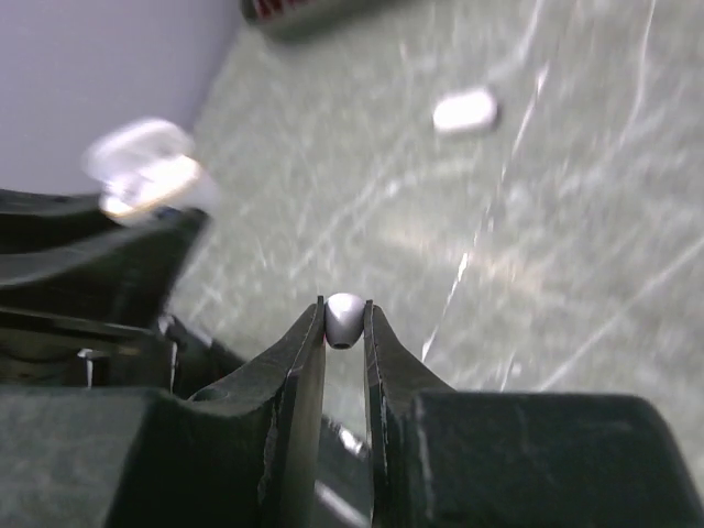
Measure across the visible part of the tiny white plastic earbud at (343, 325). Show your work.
Physical size ≈ 1.8 cm
Endpoints: (341, 348), (346, 293)
Size in the image = √((346 - 341)² + (348 - 293)²) = 55 px
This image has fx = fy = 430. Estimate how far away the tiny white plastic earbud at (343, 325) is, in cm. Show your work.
Distance from the camera = focal length · physical size / size in the image = 430 · 1.8 / 55 = 14.1 cm
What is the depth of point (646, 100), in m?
0.39
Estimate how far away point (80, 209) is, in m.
0.24
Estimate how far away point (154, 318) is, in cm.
25.0
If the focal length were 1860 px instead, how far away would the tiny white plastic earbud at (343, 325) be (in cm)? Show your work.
Distance from the camera = focal length · physical size / size in the image = 1860 · 1.8 / 55 = 60.9 cm
